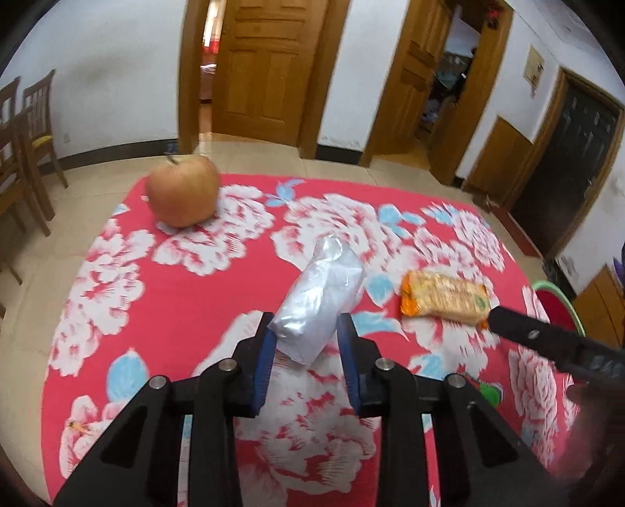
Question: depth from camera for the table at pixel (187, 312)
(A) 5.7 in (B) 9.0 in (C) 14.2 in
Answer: (A)

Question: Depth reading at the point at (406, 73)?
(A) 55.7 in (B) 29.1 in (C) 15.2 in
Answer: (A)

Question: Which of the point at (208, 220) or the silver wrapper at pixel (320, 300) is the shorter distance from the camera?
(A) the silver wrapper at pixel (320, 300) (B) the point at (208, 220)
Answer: (A)

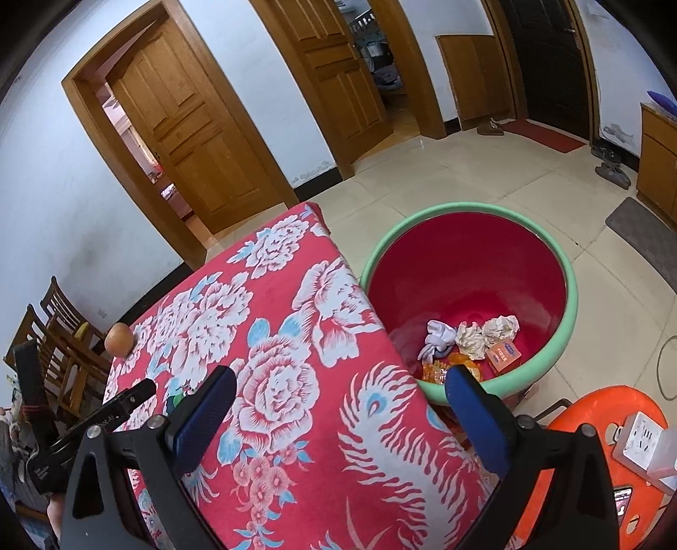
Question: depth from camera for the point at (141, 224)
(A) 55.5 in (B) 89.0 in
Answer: (A)

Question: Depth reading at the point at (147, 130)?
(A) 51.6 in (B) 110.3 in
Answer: (A)

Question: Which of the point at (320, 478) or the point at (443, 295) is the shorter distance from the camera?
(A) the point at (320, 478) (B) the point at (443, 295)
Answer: (A)

